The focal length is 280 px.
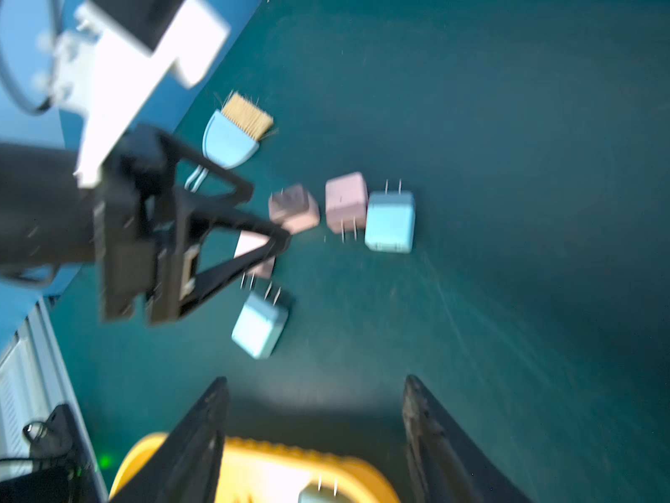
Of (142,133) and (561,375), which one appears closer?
(142,133)

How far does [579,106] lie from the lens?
261 millimetres

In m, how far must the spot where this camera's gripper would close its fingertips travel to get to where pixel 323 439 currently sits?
0.182

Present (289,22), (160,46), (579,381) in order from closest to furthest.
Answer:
(160,46) < (579,381) < (289,22)

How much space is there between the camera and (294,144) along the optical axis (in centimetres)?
36.2

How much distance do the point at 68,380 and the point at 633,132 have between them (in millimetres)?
681

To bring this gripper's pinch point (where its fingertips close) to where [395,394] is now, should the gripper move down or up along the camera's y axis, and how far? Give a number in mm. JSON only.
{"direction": "down", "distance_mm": 61}

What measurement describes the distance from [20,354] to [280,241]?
1.907 feet

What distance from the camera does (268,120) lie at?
38.2 centimetres

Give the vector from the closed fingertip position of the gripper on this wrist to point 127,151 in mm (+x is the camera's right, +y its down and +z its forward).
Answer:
(-84, -88, 19)

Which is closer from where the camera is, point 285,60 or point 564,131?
point 564,131

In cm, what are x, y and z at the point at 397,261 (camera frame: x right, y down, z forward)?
(5.7, 0.8, 27.2)

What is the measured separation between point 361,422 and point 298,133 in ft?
1.021

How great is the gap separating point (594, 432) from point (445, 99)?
0.928 feet

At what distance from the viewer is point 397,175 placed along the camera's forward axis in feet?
0.981

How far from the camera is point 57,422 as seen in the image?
13.63 inches

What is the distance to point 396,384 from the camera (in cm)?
24.3

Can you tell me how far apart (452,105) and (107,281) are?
328 mm

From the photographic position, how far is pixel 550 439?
205 millimetres

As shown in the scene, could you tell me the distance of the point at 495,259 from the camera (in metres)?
0.247

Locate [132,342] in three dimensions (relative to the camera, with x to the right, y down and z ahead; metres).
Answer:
(-0.271, 0.113, 0.355)

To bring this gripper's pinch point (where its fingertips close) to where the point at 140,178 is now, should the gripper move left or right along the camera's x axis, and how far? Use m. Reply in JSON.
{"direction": "left", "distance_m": 0.081}

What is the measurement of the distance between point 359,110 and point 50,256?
320 millimetres

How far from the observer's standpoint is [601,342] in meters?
0.212

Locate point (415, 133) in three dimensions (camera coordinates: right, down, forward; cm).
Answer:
(8.4, -11.8, 30.7)

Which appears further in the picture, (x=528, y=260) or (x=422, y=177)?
(x=422, y=177)

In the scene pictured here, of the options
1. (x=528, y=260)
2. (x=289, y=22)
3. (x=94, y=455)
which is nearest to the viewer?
(x=528, y=260)
